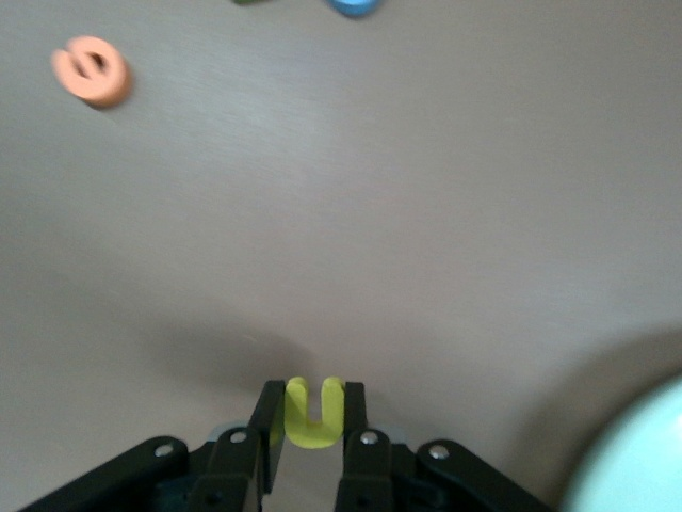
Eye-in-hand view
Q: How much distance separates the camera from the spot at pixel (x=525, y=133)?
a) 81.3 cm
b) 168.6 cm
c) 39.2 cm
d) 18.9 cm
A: d
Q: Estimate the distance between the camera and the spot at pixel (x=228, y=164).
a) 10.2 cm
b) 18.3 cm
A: b
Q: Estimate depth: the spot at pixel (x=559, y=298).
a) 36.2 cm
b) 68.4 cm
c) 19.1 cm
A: c
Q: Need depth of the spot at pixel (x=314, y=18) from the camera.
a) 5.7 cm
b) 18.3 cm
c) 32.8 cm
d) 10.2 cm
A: b
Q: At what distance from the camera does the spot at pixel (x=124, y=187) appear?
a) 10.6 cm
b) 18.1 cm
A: b
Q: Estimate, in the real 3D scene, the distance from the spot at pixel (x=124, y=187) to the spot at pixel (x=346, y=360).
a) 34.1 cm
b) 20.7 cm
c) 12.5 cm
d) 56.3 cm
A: c
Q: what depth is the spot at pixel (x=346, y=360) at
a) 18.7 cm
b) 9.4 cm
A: a
